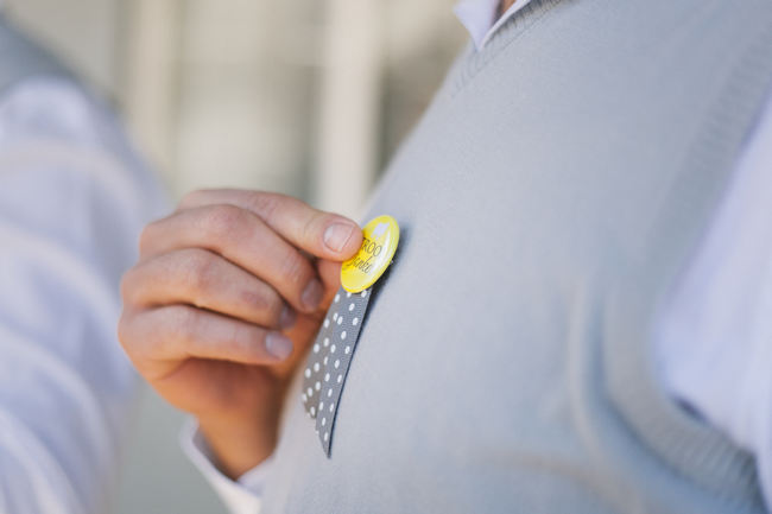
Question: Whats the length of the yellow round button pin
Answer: 3.0 cm

